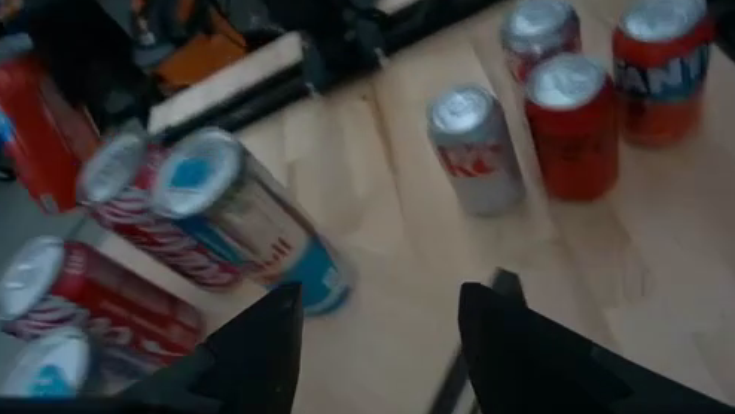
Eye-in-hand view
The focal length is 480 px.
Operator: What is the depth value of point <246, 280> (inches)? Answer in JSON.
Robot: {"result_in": 14.1}
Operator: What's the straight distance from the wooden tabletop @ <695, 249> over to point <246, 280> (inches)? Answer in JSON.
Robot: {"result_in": 13.7}
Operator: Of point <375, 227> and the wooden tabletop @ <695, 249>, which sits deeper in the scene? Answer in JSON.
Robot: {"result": "point <375, 227>"}
